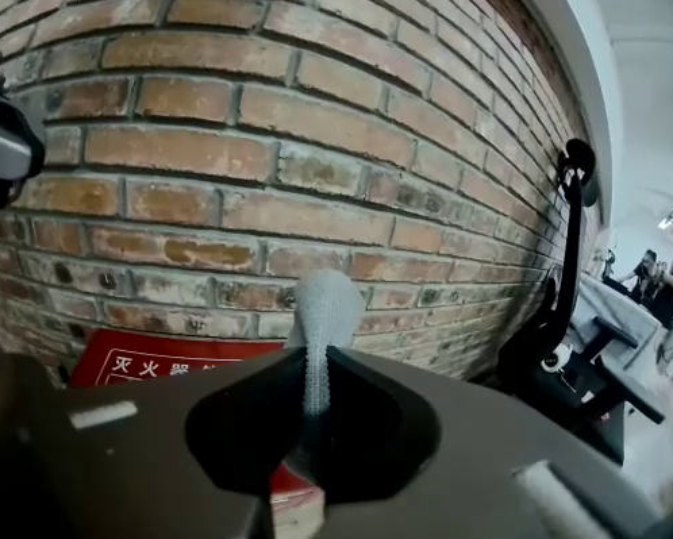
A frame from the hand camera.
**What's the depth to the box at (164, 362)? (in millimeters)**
It's about 199 millimeters away.

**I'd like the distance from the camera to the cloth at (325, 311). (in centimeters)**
10.3 centimeters.

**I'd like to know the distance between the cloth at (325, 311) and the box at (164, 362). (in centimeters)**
Around 25.2 centimeters.

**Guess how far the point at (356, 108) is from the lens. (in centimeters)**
Somewhere near 21.1 centimeters.

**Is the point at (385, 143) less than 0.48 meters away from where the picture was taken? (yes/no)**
Yes

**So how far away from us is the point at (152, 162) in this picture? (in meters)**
Approximately 0.156 meters.

